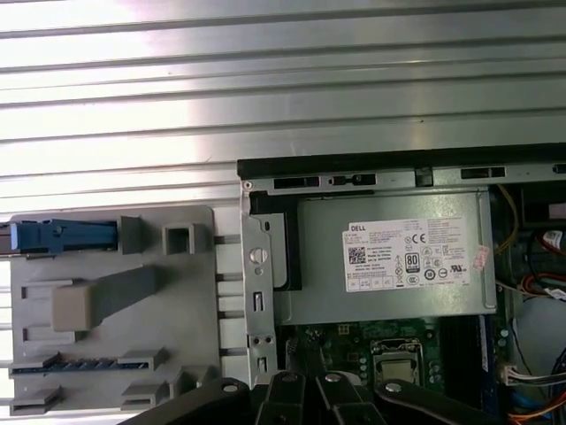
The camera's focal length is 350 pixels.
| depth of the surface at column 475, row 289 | 21.4 centimeters |
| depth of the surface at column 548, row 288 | 29.4 centimeters |
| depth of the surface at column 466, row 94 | 37.7 centimeters |
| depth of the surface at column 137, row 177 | 37.7 centimeters |
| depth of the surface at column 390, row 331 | 35.3 centimeters |
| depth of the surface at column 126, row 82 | 37.9 centimeters |
